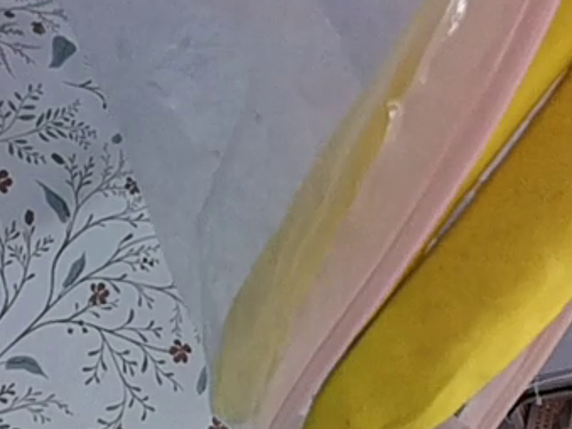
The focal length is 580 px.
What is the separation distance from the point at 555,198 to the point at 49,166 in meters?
0.320

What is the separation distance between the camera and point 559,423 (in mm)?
799

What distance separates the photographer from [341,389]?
133mm

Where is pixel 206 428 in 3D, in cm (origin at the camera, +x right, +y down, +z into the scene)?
(-5.3, 15.1, 38.4)

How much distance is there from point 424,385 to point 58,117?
1.062 ft

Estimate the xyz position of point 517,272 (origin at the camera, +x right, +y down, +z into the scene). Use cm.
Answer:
(5.1, 1.2, 11.9)

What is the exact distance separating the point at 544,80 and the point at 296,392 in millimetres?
86

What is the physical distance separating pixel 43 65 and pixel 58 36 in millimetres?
33

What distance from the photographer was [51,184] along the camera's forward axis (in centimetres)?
35.0

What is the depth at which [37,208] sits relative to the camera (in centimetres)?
33.7

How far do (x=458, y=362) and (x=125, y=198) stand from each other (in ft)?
1.028

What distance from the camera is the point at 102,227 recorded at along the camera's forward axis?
371mm

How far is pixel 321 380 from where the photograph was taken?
12.6 centimetres

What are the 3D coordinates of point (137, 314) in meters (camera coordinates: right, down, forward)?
(-0.098, 0.067, 0.370)

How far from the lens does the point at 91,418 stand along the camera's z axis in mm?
319

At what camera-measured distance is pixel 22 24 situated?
1.205 ft

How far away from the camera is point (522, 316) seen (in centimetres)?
12.2
